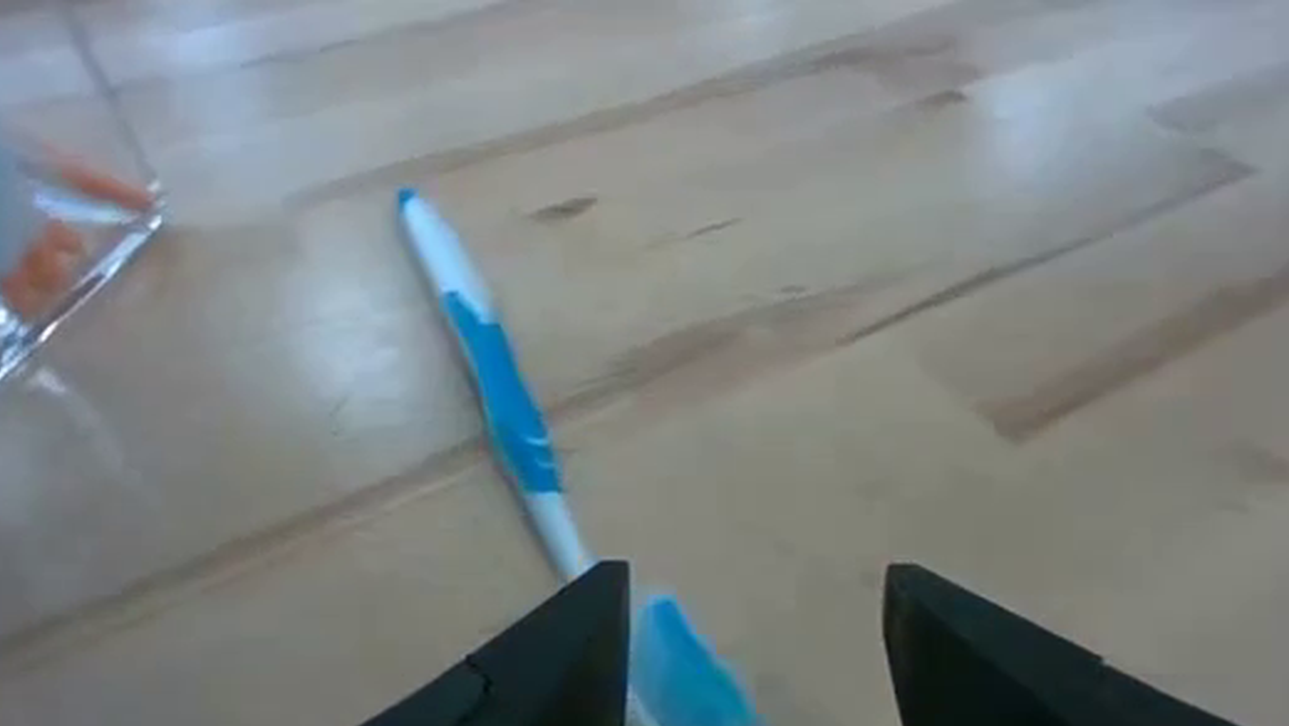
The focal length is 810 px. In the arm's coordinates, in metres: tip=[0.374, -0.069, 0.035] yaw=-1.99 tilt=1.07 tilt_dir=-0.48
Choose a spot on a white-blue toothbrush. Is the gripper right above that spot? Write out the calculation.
White-blue toothbrush: pixel (690, 709)
Spot straight below the gripper: (728, 676)
Offset right in the image: about -0.006 m
Offset up in the image: about -0.005 m
Image right, in the arm's axes = (cos(yaw), sin(yaw)) = (cos(-1.99), sin(-1.99)) = (-0.407, -0.913)
Image up, in the arm's axes = (-sin(yaw), cos(yaw)) = (0.913, -0.407)
Move = offset right * image right + offset up * image up = -0.006 * (-0.407, -0.913) + (-0.005) * (0.913, -0.407) = (-0.002, 0.008) m
Target = tip + move = (0.374, -0.069) + (-0.002, 0.008) = (0.372, -0.061) m
Distance to move = sqrt((-0.002)^2 + 0.008^2) = 0.008 m
Lined up (within 0.02 m)? 0.008 < 0.02, so yes
